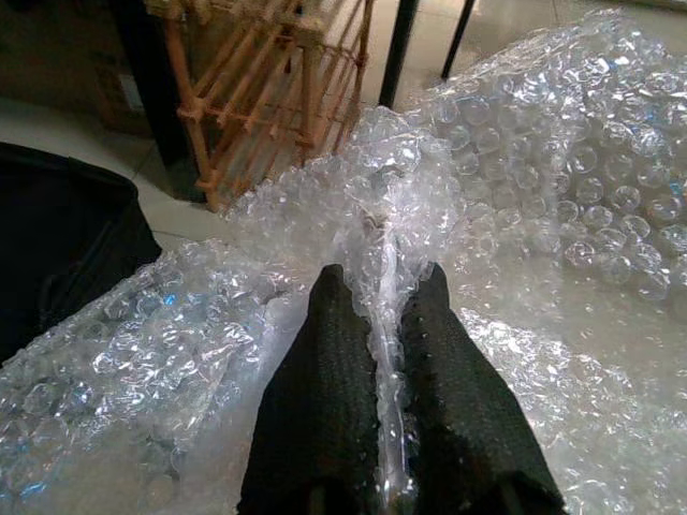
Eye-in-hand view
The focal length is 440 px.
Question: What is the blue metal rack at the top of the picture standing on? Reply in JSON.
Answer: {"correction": "the rack is brown, not blue", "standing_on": "tiled floor"}

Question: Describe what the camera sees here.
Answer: Two dark gripper fingers pinch a fold of clear bubble wrap, with a brown slatted rack and a black fabric item on the tiled floor behind it.

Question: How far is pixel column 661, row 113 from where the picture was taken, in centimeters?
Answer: Maybe 11 centimeters.

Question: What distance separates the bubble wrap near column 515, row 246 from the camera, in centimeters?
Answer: About 12 centimeters.

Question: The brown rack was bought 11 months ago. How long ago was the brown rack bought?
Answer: The brown rack was bought 11 months ago.

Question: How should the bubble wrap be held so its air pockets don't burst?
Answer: Pinch a fold gently.

